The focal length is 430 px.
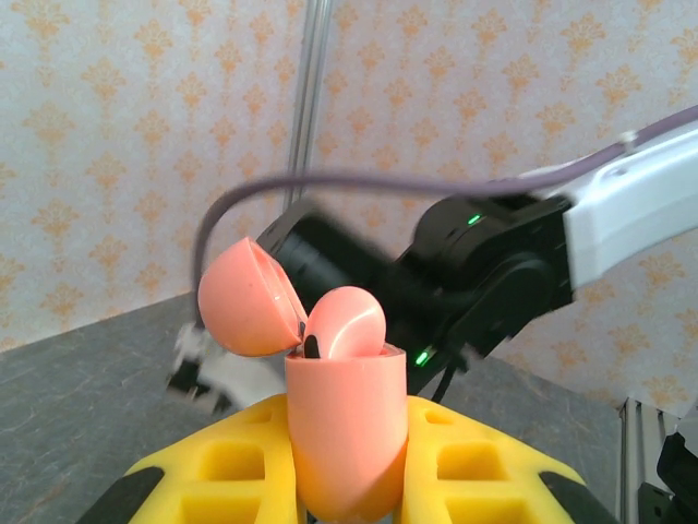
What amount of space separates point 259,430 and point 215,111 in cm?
75.8

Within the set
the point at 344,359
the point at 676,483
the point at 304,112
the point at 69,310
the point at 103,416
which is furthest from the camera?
the point at 304,112

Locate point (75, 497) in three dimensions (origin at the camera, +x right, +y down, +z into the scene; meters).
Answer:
(-0.243, 0.212, 0.386)

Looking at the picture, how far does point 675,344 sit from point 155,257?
844 millimetres

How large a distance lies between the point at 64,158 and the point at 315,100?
494mm

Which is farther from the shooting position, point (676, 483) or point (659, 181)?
point (676, 483)

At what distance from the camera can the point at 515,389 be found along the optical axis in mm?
668

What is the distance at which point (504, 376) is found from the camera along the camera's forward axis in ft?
2.298

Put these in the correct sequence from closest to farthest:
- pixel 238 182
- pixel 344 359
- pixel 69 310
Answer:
pixel 344 359 → pixel 69 310 → pixel 238 182

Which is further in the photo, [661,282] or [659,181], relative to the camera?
[661,282]

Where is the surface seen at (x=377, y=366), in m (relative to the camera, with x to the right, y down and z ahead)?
(0.005, 0.016, 0.066)

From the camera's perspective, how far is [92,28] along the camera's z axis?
0.542 m

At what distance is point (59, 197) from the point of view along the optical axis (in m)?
0.574

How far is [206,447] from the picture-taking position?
0.068 metres

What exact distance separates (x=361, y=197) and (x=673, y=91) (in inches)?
20.86

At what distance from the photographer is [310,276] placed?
206 mm

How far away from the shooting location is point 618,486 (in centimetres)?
51.3

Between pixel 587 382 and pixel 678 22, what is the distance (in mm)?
551

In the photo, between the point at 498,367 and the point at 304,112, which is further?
the point at 304,112

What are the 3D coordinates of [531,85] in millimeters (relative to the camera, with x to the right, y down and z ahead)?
(302, -284, 684)

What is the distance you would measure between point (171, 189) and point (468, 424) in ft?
2.393

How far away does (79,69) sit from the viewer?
21.45 inches

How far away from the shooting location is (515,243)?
20.5cm
